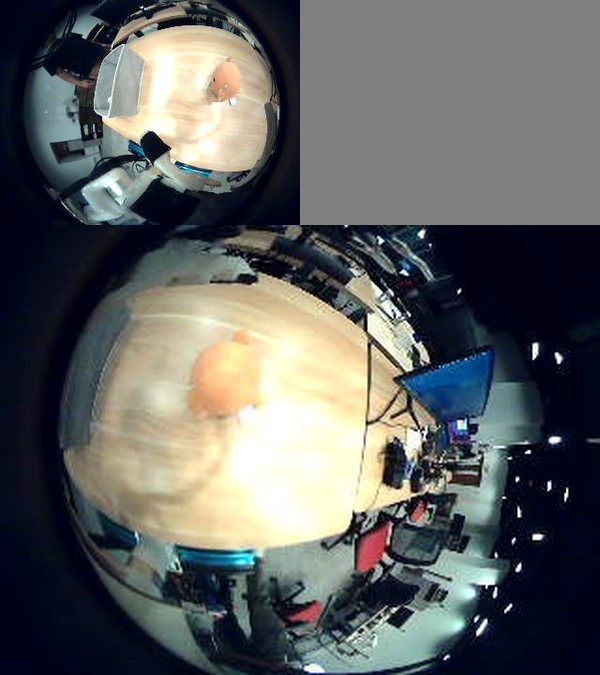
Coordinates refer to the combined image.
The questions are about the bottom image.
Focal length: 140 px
depth at the orange soft toy located at column 229, row 375: 151 mm.
viewer distance to the light wooden table located at column 282, row 459: 296 mm.
the light wooden table located at column 282, row 459 ↔ the point at column 381, row 441 distance: 451 mm.
camera-to-point at column 381, row 441 distance: 569 mm.
the point at column 296, row 522 vs the point at column 357, row 515 nearer: The point at column 296, row 522.
the point at column 406, row 430 z distance from camera: 717 mm.
